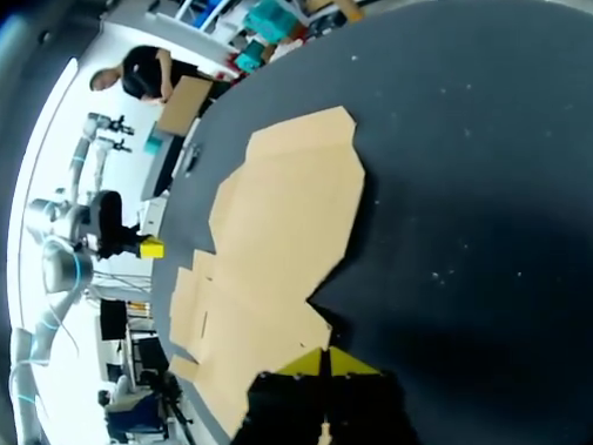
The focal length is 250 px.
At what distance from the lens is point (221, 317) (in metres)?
0.291

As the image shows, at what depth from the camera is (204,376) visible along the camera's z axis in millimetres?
294

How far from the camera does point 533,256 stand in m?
0.084

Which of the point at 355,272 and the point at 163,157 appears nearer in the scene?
the point at 355,272

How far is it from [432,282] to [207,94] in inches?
57.86

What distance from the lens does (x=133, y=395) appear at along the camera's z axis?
169.6 centimetres

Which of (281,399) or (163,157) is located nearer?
(281,399)

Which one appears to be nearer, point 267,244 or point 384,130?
point 384,130

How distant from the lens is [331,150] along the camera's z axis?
0.721 ft

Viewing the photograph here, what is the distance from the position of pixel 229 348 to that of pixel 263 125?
0.310 metres

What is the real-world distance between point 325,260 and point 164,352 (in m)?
0.539

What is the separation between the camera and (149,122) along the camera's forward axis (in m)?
2.553

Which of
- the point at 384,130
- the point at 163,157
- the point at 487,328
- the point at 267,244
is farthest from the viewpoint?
the point at 163,157

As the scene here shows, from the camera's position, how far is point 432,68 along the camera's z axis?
163 mm

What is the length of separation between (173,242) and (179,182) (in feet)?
0.694

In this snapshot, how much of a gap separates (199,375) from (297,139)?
0.357 m

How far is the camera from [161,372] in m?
2.414

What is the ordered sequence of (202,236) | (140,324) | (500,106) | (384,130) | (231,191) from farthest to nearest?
(140,324), (202,236), (231,191), (384,130), (500,106)

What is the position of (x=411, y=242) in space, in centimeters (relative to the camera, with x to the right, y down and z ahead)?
(7.3, 1.1, 14.3)

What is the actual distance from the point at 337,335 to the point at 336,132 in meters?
0.176

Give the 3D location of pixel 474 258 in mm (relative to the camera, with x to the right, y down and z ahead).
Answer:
(99, 18, 110)

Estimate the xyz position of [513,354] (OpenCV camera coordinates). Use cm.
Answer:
(11.2, 6.5, 7.6)

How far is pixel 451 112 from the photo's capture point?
14.3cm
